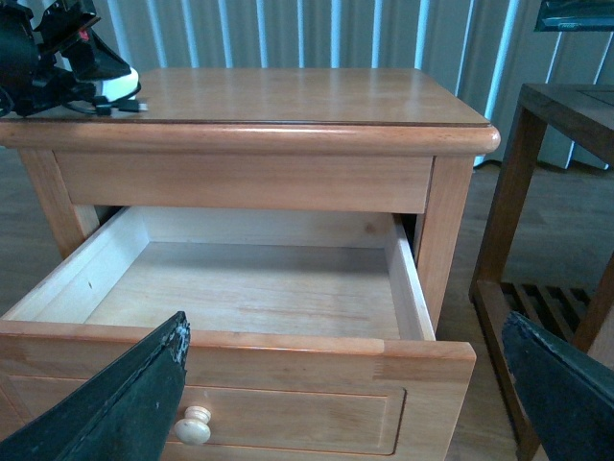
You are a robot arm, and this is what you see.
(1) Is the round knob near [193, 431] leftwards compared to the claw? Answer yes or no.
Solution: yes
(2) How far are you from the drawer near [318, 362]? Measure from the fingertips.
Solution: approx. 0.156 m
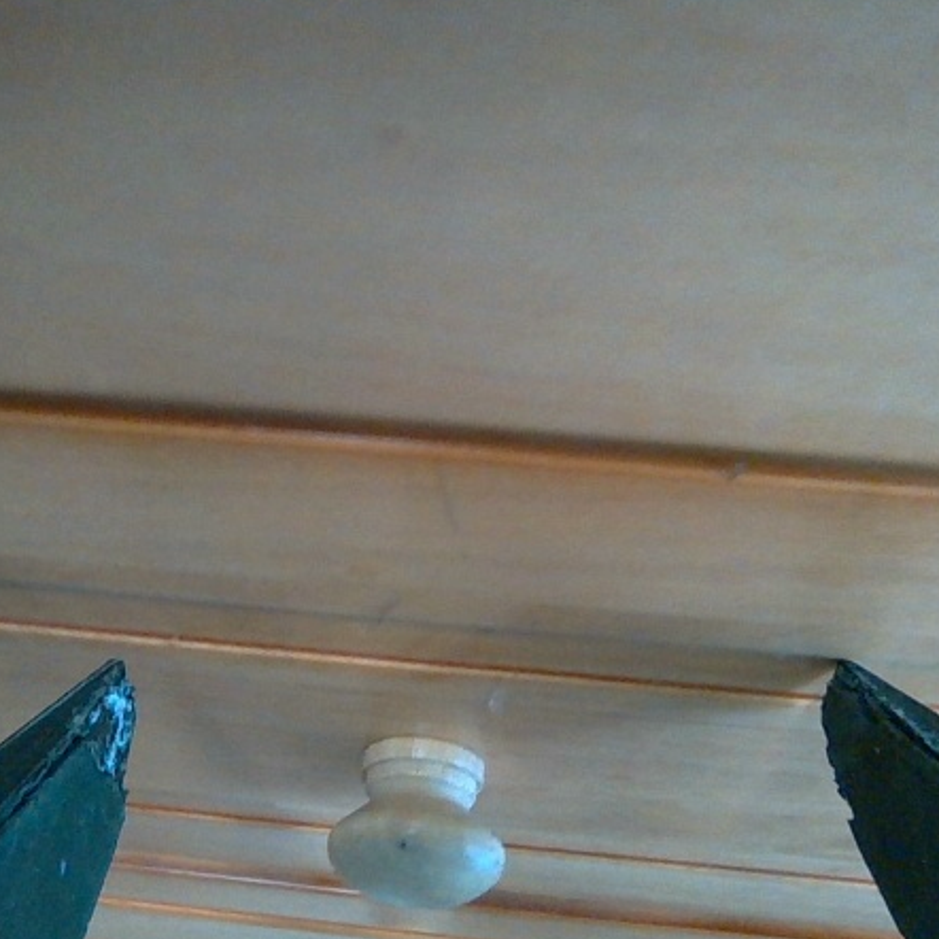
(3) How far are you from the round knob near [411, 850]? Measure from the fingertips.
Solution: approx. 0.029 m
